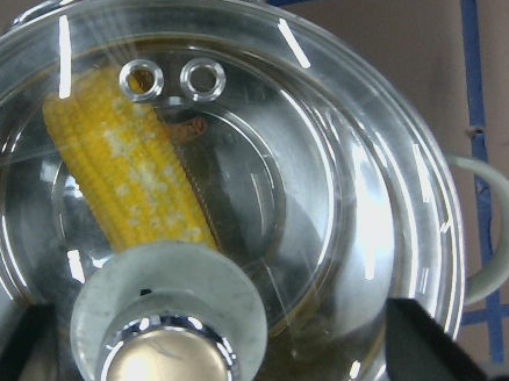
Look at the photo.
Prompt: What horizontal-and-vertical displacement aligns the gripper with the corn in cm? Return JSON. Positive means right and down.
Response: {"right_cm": -4.3, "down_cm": -3.9}

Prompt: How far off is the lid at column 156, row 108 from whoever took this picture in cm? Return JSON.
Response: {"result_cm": 26.7}

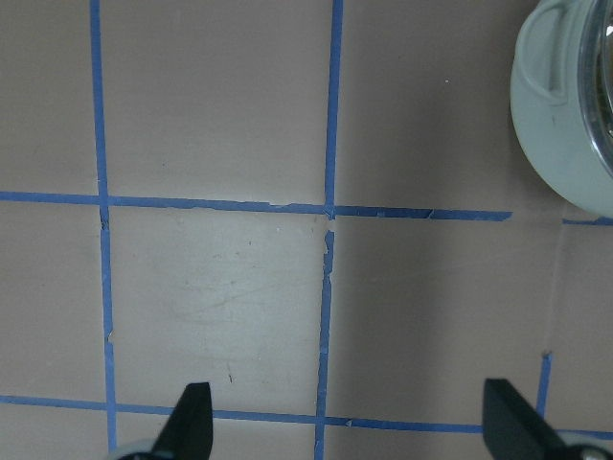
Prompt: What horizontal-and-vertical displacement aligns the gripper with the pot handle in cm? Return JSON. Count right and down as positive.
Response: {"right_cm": 16.7, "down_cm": -17.8}

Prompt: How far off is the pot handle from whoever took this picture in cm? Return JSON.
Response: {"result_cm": 34.1}

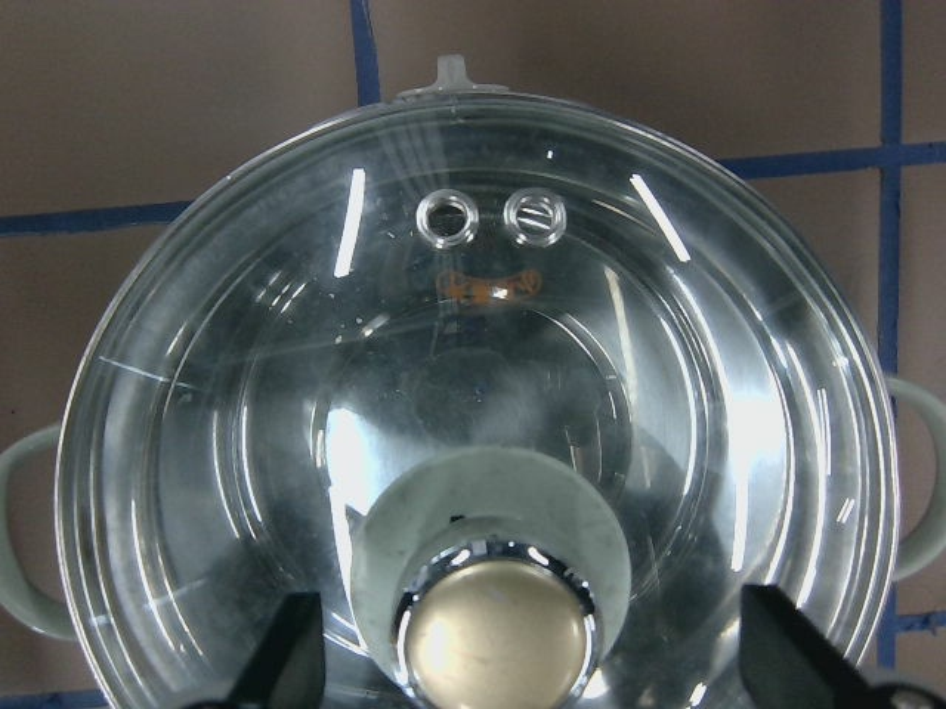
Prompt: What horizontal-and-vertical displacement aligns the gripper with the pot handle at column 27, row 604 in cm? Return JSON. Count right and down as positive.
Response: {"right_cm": -14.9, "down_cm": 2.2}

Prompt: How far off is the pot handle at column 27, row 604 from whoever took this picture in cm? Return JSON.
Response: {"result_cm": 20.7}

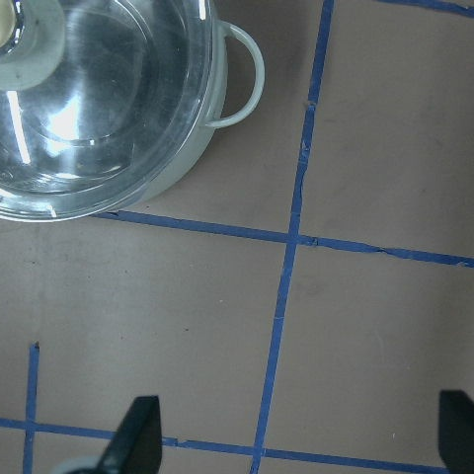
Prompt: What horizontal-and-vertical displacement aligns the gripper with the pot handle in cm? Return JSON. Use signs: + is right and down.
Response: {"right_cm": -3.4, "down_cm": -18.6}

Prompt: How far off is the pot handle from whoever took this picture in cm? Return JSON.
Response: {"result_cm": 31.2}

